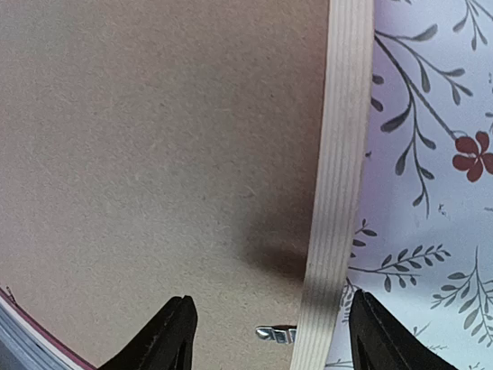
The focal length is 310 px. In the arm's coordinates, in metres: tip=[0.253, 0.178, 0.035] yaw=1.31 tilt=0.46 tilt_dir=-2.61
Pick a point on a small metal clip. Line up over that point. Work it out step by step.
Small metal clip: at (284, 335)
Spot straight below the gripper: (288, 281)
Gap right in the picture ≈ -0.001 m
Gap up in the picture ≈ -0.029 m
Picture right, in the arm's axes = (cos(yaw), sin(yaw)) = (cos(1.31), sin(1.31)) = (0.258, 0.966)
Picture up, in the arm's axes = (-sin(yaw), cos(yaw)) = (-0.966, 0.258)
Move = gap right · picture right + gap up · picture up = -0.001 · (0.258, 0.966) + (-0.029) · (-0.966, 0.258) = (0.028, -0.008) m
Target = tip + move = (0.253, 0.178) + (0.028, -0.008) = (0.281, 0.170) m
Distance to move = √(0.028² + (-0.008)²) = 0.029 m
Lined up before the move (within 0.02 m)? 0.029 ≥ 0.02, so no
